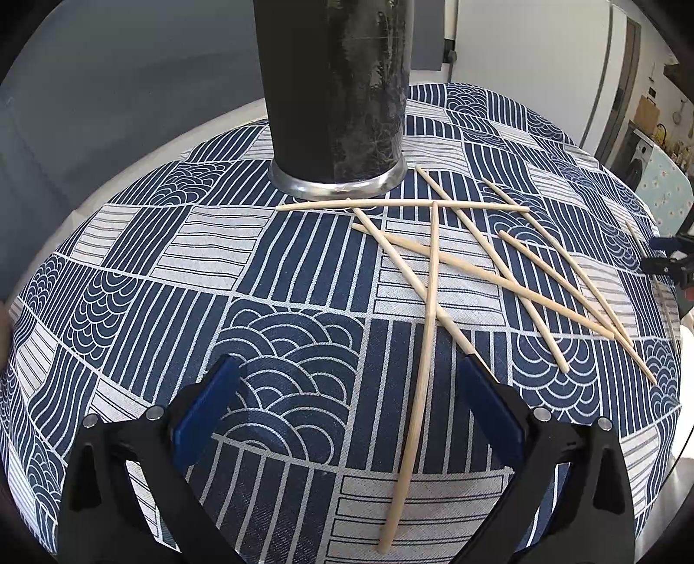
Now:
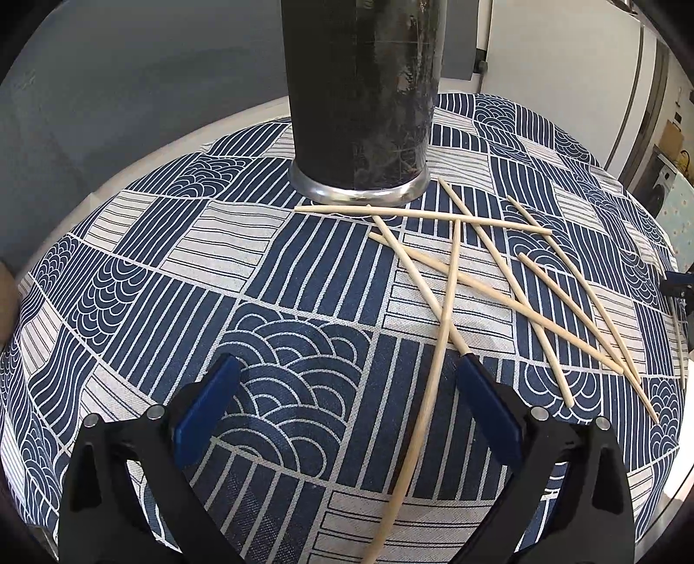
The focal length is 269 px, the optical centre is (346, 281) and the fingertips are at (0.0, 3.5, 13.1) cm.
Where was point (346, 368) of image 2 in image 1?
[343, 353]
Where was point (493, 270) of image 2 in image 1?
[475, 249]
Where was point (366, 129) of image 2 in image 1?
[342, 125]
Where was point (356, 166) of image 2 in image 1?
[334, 160]
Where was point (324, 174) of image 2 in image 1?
[304, 170]
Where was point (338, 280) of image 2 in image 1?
[327, 270]
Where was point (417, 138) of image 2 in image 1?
[392, 129]
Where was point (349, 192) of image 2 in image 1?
[329, 186]
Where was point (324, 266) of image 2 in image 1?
[311, 258]
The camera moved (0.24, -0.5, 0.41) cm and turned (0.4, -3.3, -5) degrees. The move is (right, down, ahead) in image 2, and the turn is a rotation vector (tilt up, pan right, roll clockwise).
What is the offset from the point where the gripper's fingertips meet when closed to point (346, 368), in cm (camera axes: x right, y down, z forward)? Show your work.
Match in image 1: (343, 353)
Lens distortion: too large to triangulate
Estimated depth ≈ 11.4 cm
Right of the camera ≈ 0.0 cm
Down from the camera ≈ 3.9 cm
Offset = (right, down, depth) - fingertips = (0.0, 3.9, 11.4) - (0.0, 3.5, 13.1) = (0.0, 0.4, -1.7) cm
Between the fingers? yes
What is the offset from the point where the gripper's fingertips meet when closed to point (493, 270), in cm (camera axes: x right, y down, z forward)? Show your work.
Match in image 1: (475, 249)
Lens distortion: too large to triangulate
Estimated depth ≈ 14.8 cm
Right of the camera ≈ 9.1 cm
Down from the camera ≈ -0.6 cm
Offset = (right, down, depth) - fingertips = (9.1, -0.6, 14.8) - (0.0, 3.5, 13.1) = (9.1, -4.1, 1.7) cm
Between the fingers? no
